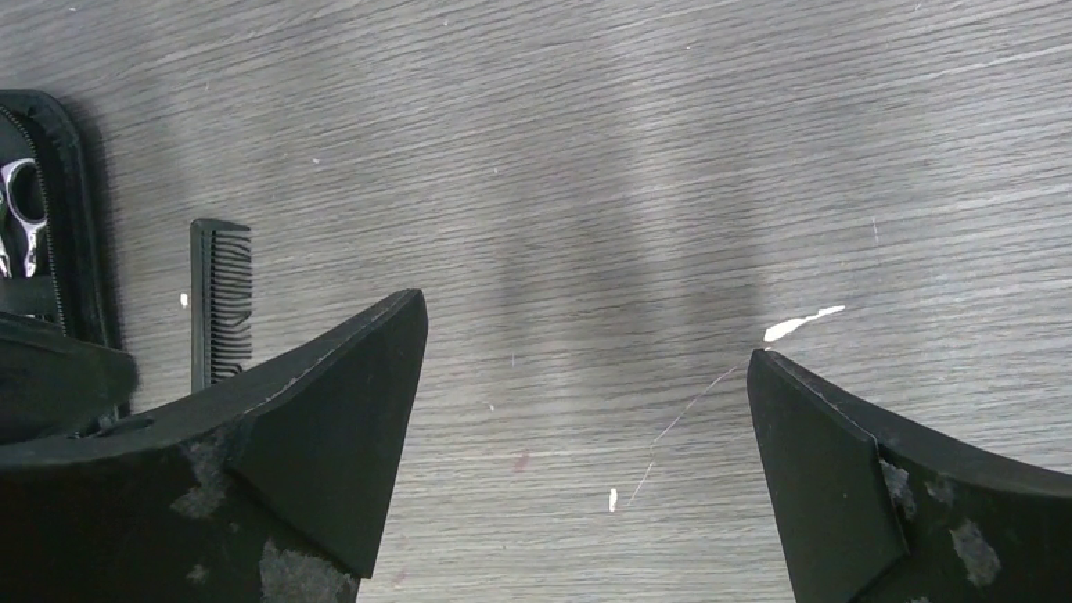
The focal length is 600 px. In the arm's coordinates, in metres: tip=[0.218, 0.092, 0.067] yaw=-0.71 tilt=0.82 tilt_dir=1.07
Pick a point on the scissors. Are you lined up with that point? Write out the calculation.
Scissors: pixel (22, 167)
Spot straight below the gripper: (619, 330)
Offset right in the picture ≈ -0.230 m
Offset up in the picture ≈ 0.059 m
Picture right, in the arm's axes = (cos(yaw), sin(yaw)) = (cos(-0.71), sin(-0.71)) = (0.758, -0.652)
Picture up, in the arm's axes = (-sin(yaw), cos(yaw)) = (0.652, 0.758)
Move = offset right × picture right + offset up × picture up = -0.230 × (0.758, -0.652) + 0.059 × (0.652, 0.758) = (-0.136, 0.195) m
Target = tip + move = (0.218, 0.092) + (-0.136, 0.195) = (0.082, 0.287) m
Length of the move = √((-0.136)² + 0.195²) = 0.238 m
Lined up (within 0.02 m)? 0.238 ≥ 0.02, so no
